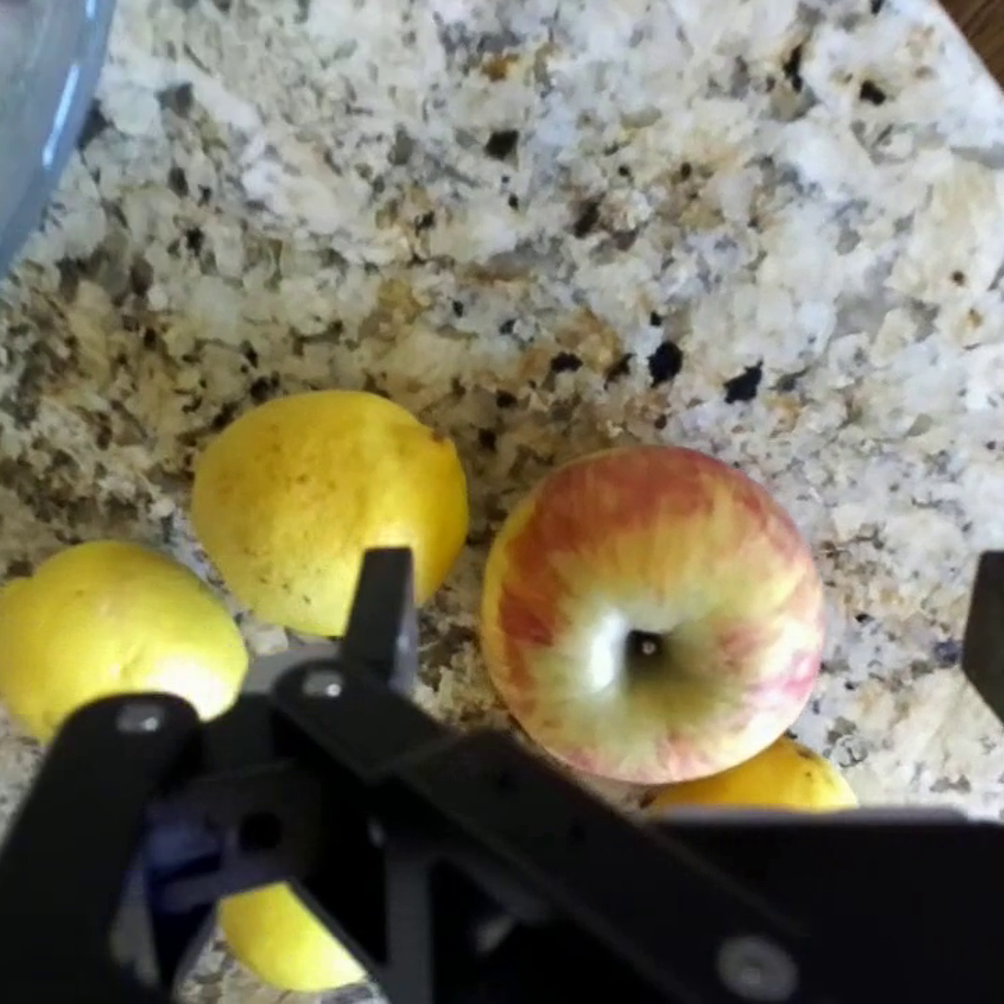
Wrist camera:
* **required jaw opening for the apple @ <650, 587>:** 77 millimeters
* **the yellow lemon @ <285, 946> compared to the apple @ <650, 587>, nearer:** The apple
